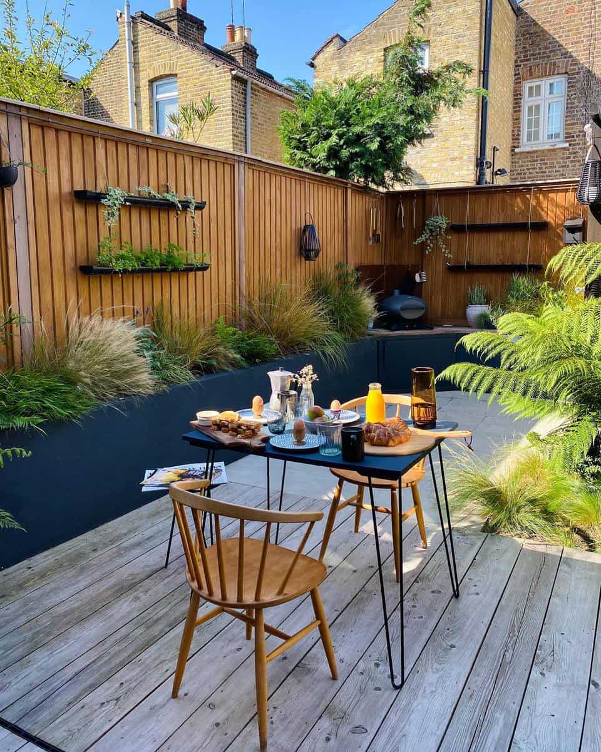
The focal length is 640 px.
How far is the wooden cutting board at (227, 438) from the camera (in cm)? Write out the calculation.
Edges: (190, 424), (268, 439)
Physical size ~ 31.7 cm
Apparent size = sqrt((268 - 190)**2 + (439 - 424)**2) = 79 px
Depth = focal length * physical size / apparent size = 640 * 31.7 / 79 = 256.8 cm
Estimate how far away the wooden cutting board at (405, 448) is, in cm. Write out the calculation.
Edges: (364, 449), (437, 439)
Physical size ~ 28.1 cm
Apparent size = sqrt((437 - 364)**2 + (449 - 439)**2) = 74 px
Depth = focal length * physical size / apparent size = 640 * 28.1 / 74 = 243.0 cm
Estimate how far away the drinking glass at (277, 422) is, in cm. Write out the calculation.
Edges: (276, 412), (276, 435)
Physical size ~ 9.6 cm
Apparent size = 435 - 412 = 23 px
Depth = focal length * physical size / apparent size = 640 * 9.6 / 23 = 267.1 cm
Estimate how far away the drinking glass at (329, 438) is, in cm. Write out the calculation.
Edges: (330, 421), (330, 456)
Physical size ~ 13.9 cm
Apparent size = 456 - 421 = 35 px
Depth = focal length * physical size / apparent size = 640 * 13.9 / 35 = 254.2 cm
